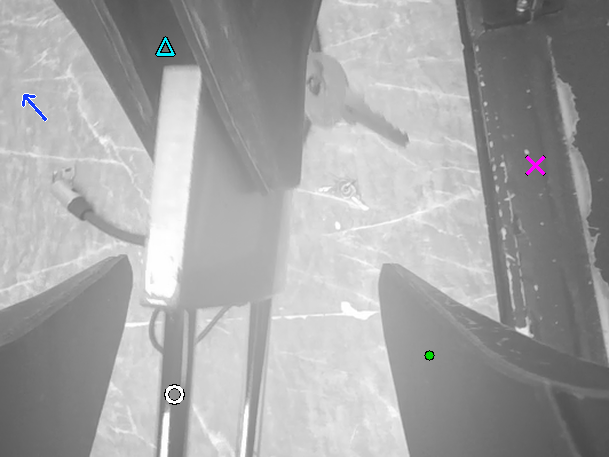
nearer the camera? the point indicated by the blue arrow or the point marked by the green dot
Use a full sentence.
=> Of the point indicated by the blue arrow and the point marked by the green dot, nearest the camera position is the point marked by the green dot.
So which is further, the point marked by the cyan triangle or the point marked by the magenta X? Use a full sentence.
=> Seen from the camera, of the point marked by the cyan triangle and the point marked by the magenta X the further one is the point marked by the magenta X.
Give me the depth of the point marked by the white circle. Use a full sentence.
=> From the lens, the point marked by the white circle is about 9.3 centimeters away.
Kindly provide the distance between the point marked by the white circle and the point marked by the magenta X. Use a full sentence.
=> The point marked by the white circle and the point marked by the magenta X are 41.9 centimeters apart.
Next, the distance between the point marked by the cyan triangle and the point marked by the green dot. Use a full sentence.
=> A straight line from the point marked by the cyan triangle to the point marked by the green dot would be 8.0 centimeters long.
